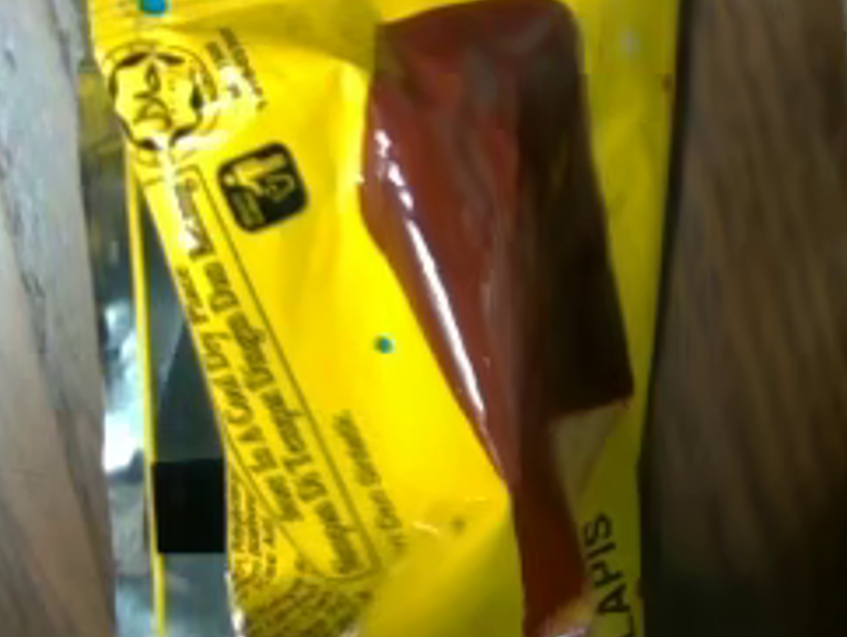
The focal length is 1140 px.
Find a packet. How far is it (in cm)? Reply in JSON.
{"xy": [386, 15], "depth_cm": 9.0}
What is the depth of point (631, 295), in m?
0.10
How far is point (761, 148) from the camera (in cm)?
10.4
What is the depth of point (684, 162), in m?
0.10
